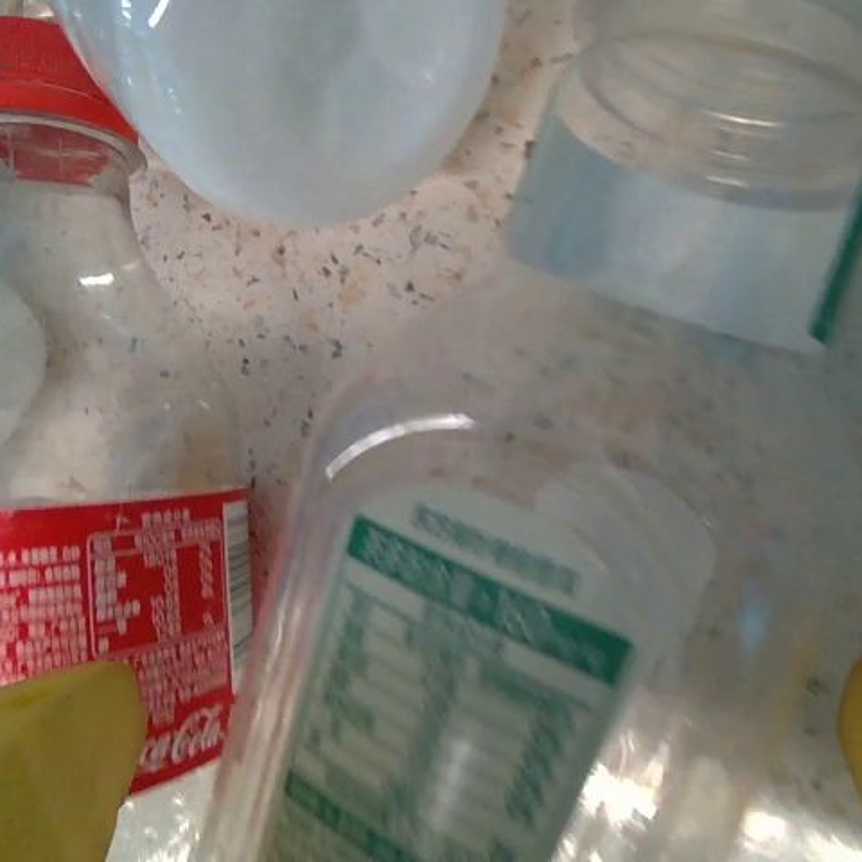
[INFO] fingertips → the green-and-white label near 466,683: 3.2cm.
